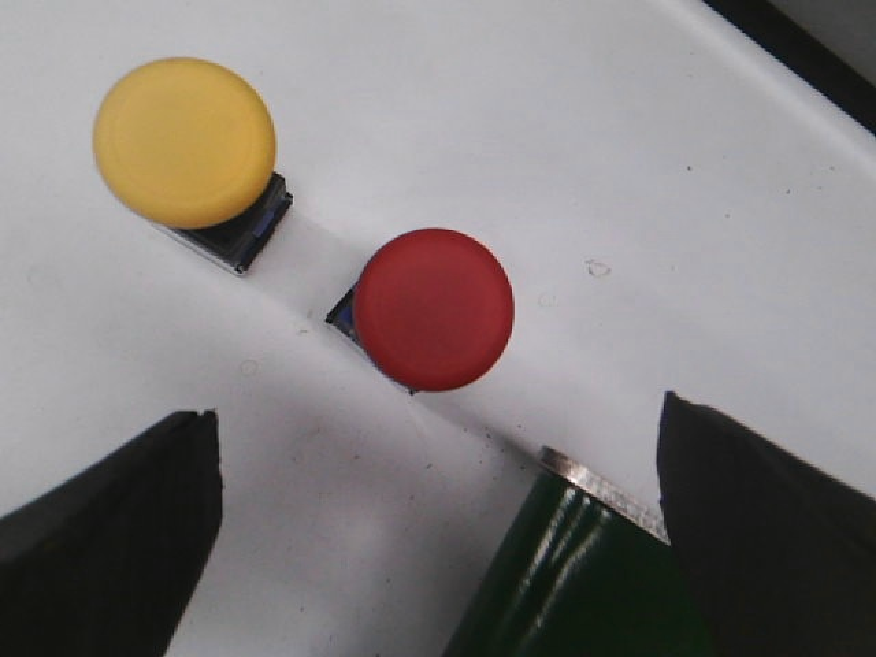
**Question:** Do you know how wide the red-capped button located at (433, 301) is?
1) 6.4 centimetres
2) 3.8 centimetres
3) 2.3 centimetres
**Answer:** 2

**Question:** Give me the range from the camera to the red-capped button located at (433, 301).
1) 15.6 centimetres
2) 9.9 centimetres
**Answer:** 1

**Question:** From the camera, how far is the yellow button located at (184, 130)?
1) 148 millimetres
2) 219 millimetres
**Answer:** 1

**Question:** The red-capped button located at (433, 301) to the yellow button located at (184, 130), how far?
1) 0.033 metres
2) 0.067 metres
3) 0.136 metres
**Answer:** 2

